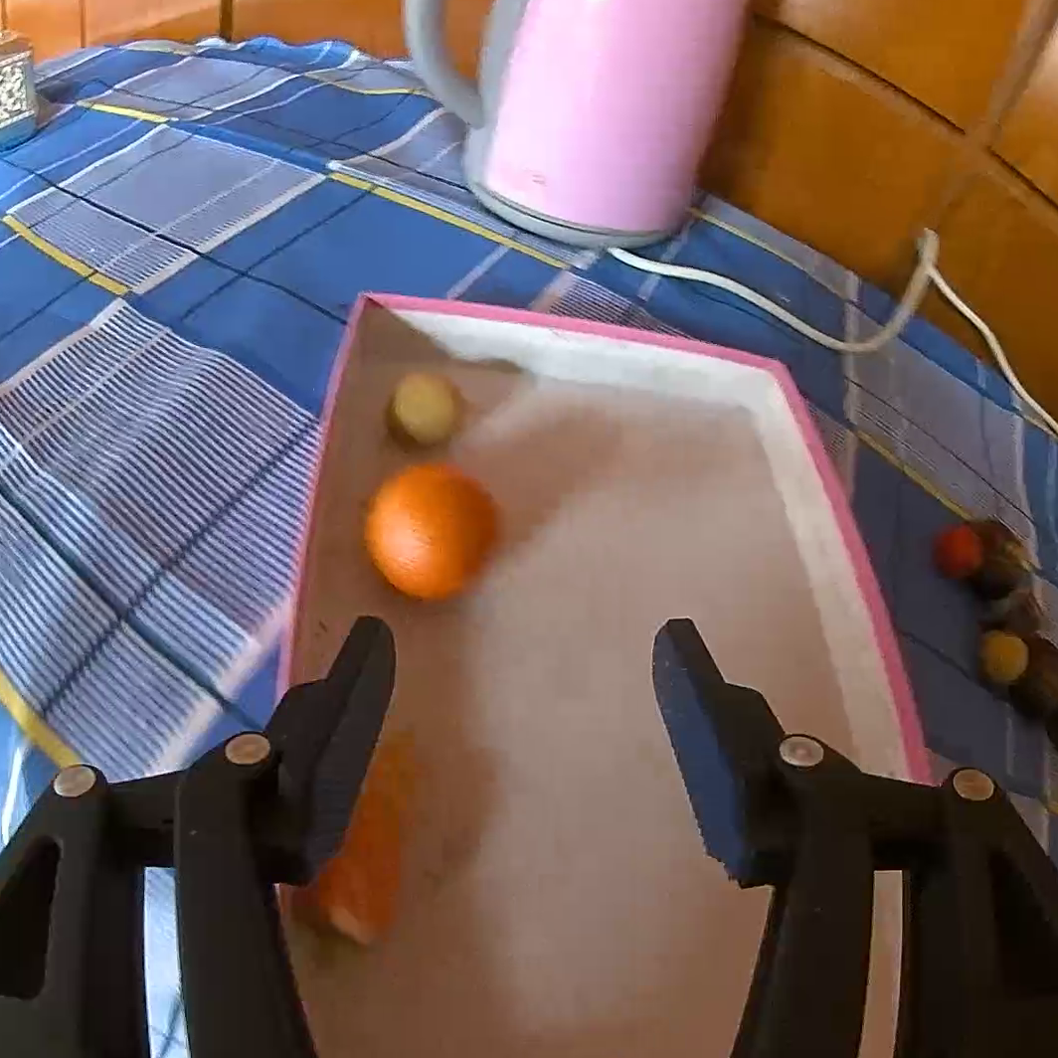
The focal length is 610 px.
Input: The small beige fruit: how wide? Answer in inches. No need to be exact.
Output: 1 in.
Input: Next, the distance between the pink kettle located at (607, 55) and the pink-rimmed tray located at (824, 472). Answer in inches. No need to be exact.
Output: 9 in.
Input: Depth of the small beige fruit from the viewer? Answer in inches. No need to be exact.
Output: 8 in.
